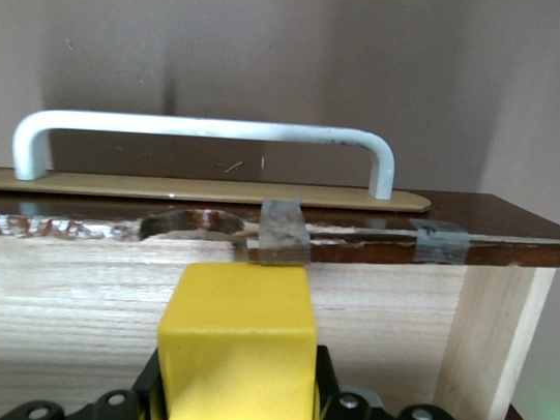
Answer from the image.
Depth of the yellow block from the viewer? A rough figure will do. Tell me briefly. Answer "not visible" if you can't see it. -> In camera coordinates, the yellow block has a depth of 5 inches.
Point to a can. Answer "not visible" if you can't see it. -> not visible
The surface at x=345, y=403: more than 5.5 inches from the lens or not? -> Nope.
